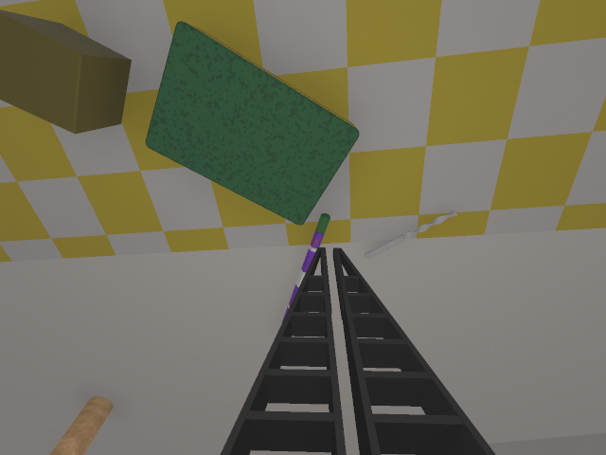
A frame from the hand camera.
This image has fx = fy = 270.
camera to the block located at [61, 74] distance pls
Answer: 135 mm
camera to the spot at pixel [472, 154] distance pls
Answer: 182 mm
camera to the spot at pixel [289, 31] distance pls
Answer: 156 mm
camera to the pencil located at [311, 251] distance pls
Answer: 216 mm
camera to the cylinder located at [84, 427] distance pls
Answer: 315 mm
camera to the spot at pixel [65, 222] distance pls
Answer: 224 mm
